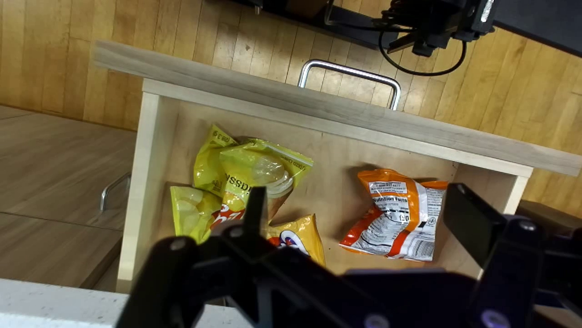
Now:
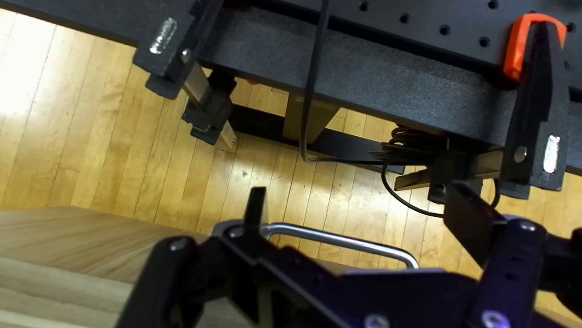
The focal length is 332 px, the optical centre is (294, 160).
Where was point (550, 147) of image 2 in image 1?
[487, 6]
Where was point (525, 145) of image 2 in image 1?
[475, 4]
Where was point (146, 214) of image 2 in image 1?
hidden
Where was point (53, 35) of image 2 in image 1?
out of view
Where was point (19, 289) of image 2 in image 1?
[198, 77]
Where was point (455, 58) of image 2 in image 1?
out of view
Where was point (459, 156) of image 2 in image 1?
[438, 18]
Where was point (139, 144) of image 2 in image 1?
[144, 15]
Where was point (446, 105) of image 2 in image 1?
out of view
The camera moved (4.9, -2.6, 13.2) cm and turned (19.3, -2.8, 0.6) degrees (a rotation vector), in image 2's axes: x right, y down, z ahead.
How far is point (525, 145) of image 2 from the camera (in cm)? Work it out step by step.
In image 1: (475, 4)
Lens distortion: small
With the camera's turn undone = (475, 4) rotated by (-19.3, 2.8, -0.6) degrees = (478, 122)
Shift in x = 478 - 525 = -47 px
Pixels from centre = 478 - 294 = 184 px
Depth = (focal length * move right - pixels from centre * move ahead) / shift = (332 * 4.9 - 184 * 13.2) / (-47) = (1626.8 - 2428.8) / (-47) = -802 / (-47) = 17.1 cm
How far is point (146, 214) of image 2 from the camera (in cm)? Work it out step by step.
In image 1: hidden, so can't triangulate
Depth: about 91.3 cm
